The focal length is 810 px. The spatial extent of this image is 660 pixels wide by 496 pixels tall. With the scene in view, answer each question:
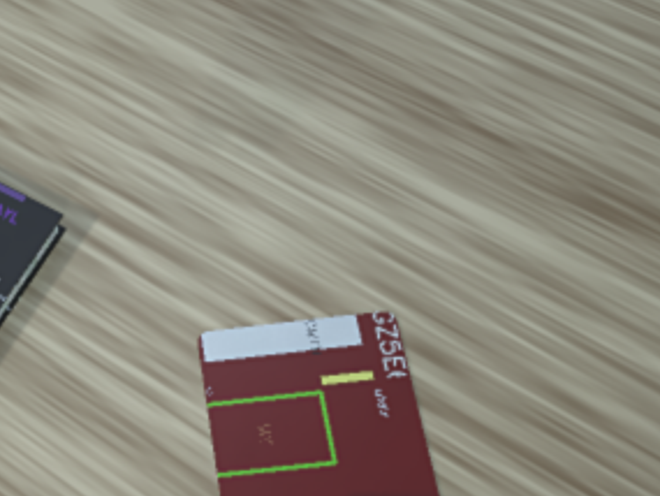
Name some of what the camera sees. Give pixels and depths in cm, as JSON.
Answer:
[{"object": "card", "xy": [327, 492], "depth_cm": 21.0}]

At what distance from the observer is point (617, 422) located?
235 mm

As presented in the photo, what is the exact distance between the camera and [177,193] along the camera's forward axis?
24.3 cm

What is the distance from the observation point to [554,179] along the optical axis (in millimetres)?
266

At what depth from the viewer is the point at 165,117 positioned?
255mm

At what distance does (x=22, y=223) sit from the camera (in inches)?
8.66

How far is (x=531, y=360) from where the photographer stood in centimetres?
23.9

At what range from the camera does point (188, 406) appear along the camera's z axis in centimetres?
21.4

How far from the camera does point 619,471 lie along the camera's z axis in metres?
0.23
